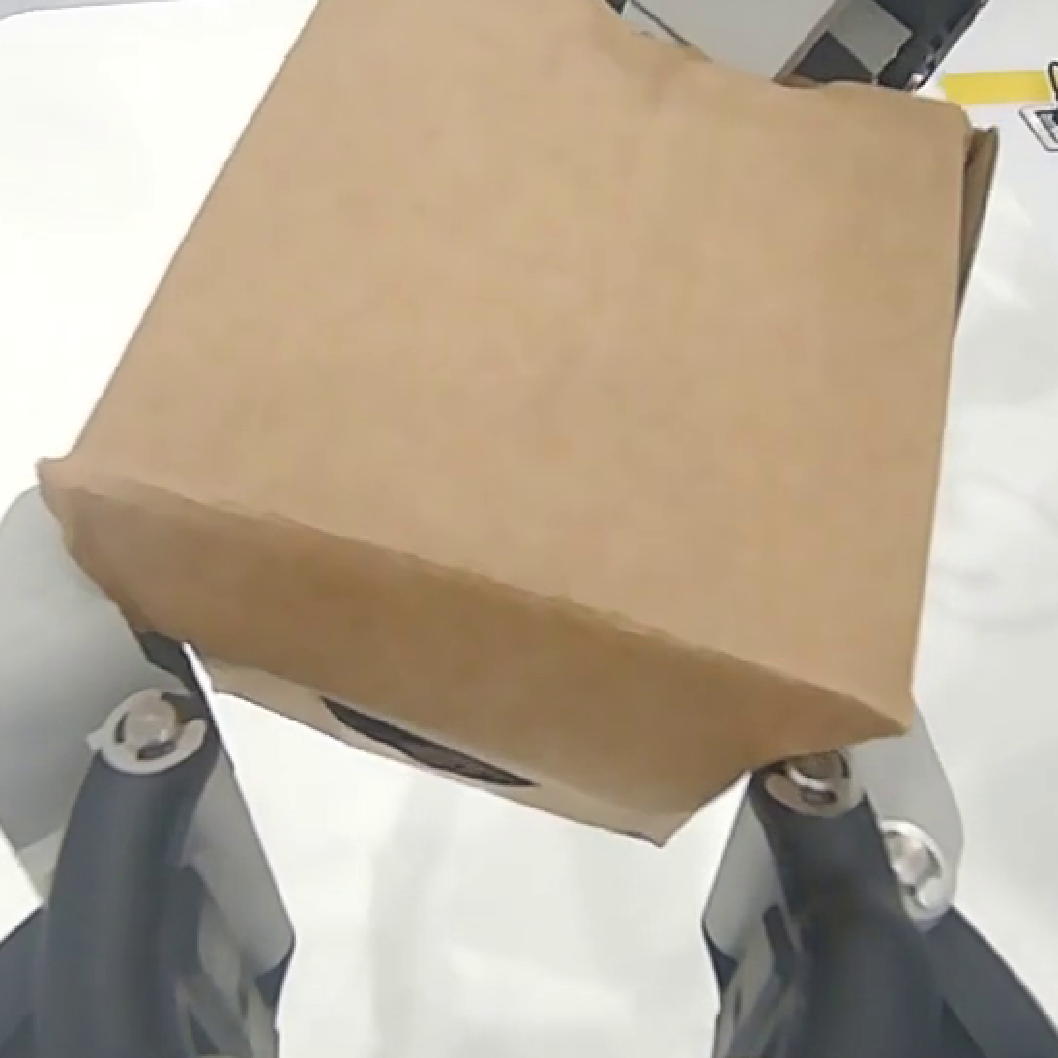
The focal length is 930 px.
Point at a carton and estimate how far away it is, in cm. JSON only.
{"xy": [544, 349], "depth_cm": 8.9}
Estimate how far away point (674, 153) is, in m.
0.102
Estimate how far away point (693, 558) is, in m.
0.079
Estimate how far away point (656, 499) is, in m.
0.081
